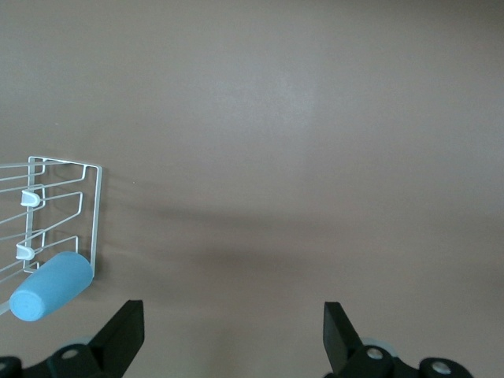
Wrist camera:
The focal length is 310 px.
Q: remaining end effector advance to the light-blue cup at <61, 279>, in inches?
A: Approx. 11.3 inches
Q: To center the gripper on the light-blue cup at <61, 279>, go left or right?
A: Left
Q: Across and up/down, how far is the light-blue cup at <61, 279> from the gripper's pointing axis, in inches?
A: Left: 11.1 inches; down: 3.7 inches
